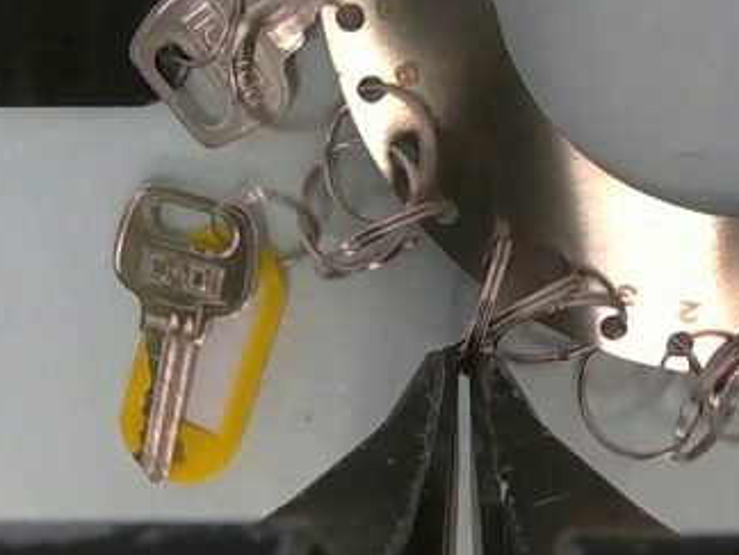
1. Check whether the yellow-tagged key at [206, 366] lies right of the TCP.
No.
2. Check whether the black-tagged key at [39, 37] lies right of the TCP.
No.
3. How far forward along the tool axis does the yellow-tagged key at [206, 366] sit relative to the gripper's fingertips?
0.6cm.
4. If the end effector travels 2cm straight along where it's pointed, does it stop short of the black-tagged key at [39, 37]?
Yes.
